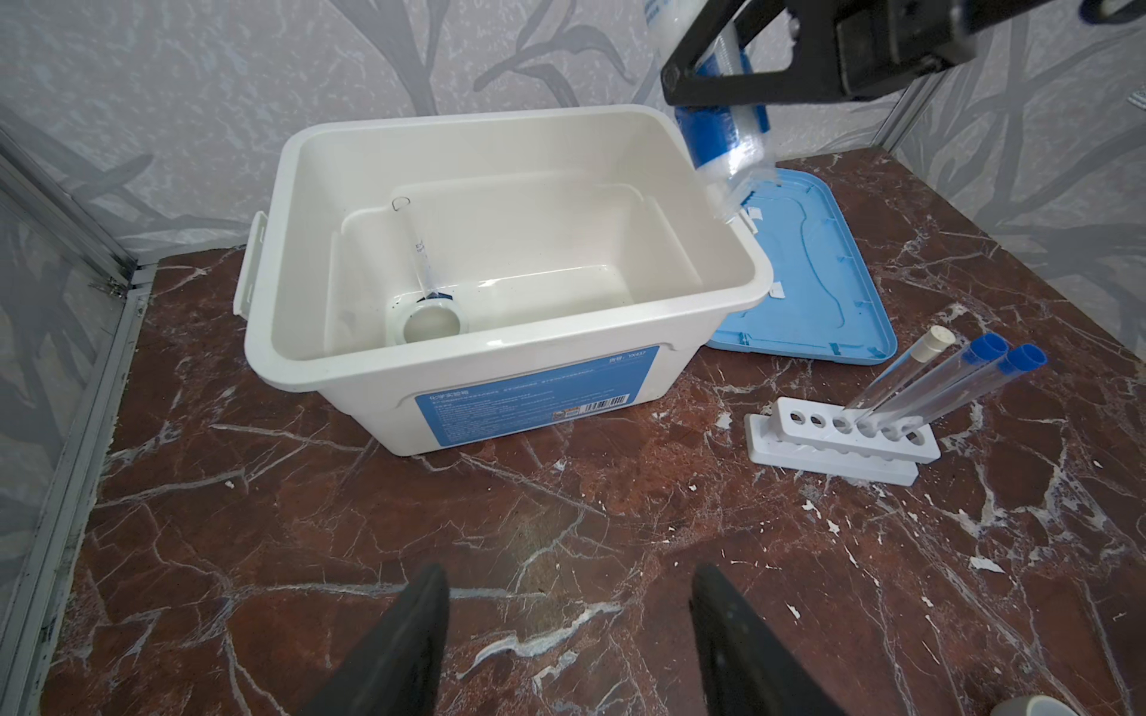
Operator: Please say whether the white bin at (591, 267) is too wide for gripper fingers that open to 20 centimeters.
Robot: Yes
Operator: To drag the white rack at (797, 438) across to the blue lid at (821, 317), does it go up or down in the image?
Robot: Up
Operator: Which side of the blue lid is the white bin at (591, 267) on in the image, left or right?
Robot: Left
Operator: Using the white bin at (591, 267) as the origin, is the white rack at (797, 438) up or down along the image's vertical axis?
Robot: Down
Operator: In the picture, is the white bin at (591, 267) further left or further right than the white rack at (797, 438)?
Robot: Left
